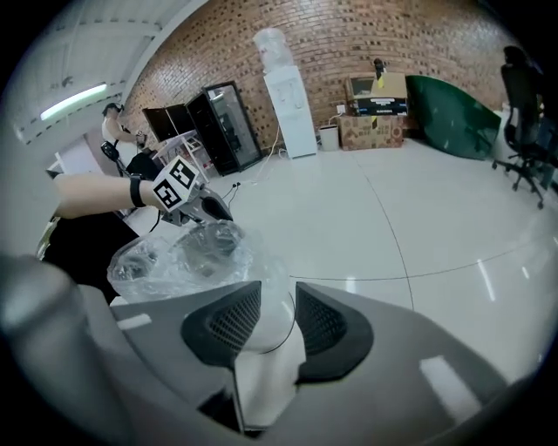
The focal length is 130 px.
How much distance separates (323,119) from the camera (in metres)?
1.281

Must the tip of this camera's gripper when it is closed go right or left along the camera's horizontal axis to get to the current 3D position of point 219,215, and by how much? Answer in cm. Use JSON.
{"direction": "left", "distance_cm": 15.4}

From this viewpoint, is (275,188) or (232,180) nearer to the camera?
(275,188)

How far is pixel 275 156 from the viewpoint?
1612 mm

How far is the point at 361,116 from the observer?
871 mm

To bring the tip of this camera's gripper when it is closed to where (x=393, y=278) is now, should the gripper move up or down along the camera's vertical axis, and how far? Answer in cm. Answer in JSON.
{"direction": "down", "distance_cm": 13.2}

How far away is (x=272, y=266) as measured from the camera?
48.4 centimetres

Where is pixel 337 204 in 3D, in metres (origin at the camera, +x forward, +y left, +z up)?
(0.623, -0.290, 0.071)

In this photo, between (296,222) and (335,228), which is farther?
(296,222)

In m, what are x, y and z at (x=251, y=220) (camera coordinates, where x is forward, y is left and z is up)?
(0.741, 0.162, -0.014)

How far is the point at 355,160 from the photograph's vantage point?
918mm

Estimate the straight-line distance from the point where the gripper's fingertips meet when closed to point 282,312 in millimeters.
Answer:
340

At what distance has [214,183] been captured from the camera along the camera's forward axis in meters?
1.601

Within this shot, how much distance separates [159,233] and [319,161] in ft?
5.828

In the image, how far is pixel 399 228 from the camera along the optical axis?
411mm

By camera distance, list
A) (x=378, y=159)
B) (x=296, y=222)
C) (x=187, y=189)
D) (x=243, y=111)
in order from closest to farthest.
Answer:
1. (x=187, y=189)
2. (x=296, y=222)
3. (x=378, y=159)
4. (x=243, y=111)

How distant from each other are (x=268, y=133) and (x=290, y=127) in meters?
0.583

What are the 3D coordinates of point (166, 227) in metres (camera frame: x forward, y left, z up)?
(1.123, 1.178, -0.099)

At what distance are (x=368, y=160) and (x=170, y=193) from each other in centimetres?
118.3

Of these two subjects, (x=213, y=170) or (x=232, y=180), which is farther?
(x=213, y=170)

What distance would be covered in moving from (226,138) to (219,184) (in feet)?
1.817

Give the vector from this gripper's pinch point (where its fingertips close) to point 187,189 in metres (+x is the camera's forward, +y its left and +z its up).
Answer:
(0.117, 0.174, 0.110)

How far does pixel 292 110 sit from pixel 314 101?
474 mm

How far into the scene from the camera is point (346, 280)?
365mm

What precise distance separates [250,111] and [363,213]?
1.754 metres

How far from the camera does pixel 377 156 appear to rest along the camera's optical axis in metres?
0.877

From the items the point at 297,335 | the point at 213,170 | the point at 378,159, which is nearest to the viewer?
the point at 297,335
